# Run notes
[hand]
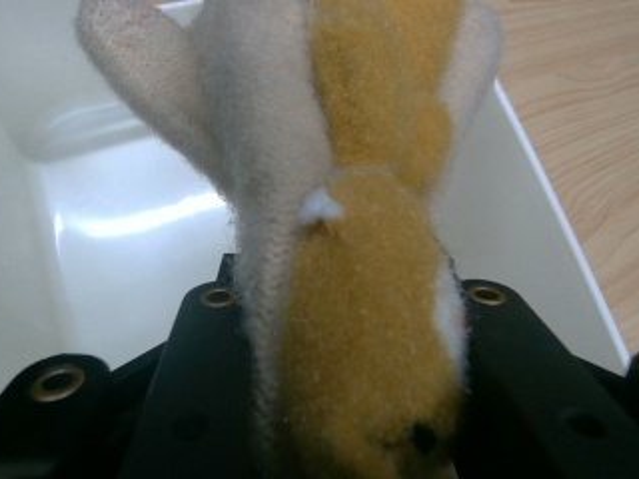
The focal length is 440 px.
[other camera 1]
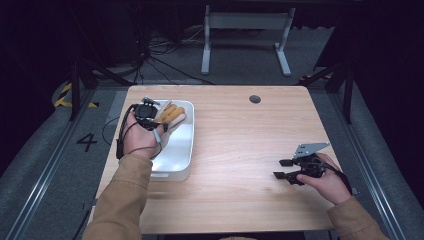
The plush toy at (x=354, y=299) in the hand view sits 67 mm from the camera.
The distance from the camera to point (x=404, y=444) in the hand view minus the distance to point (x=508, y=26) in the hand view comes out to -238 mm.
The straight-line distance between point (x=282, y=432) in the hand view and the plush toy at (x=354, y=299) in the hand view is 23 mm.
